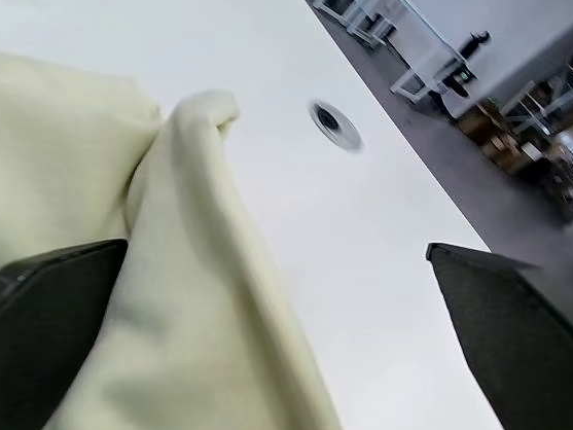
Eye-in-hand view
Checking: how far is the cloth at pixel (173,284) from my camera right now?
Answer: 0.079 m
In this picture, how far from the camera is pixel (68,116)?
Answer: 0.093 m
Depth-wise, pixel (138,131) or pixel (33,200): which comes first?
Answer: pixel (33,200)
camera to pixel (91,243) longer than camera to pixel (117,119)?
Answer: no
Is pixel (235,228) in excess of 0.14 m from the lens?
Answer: no
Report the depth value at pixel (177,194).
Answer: 0.093 m
